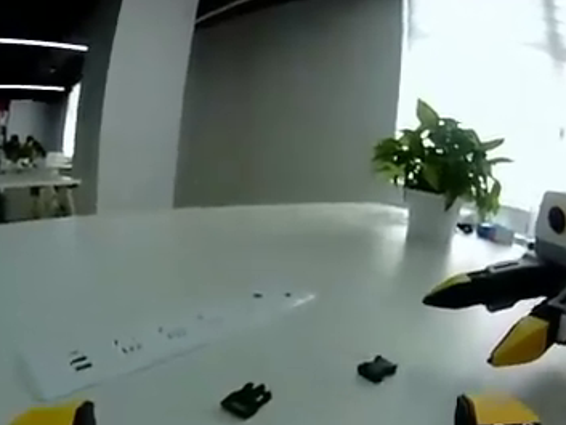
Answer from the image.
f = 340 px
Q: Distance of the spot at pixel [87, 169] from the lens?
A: approx. 2.3 m
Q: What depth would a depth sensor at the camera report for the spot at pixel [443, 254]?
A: approx. 0.7 m
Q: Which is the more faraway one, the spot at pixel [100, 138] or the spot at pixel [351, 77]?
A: the spot at pixel [351, 77]
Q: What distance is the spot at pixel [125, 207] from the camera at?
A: approx. 2.4 m
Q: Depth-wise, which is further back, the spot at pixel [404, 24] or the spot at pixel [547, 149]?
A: the spot at pixel [404, 24]
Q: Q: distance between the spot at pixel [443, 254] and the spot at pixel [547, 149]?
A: approx. 1.8 m
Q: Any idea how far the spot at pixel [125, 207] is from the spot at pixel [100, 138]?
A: approx. 0.6 m
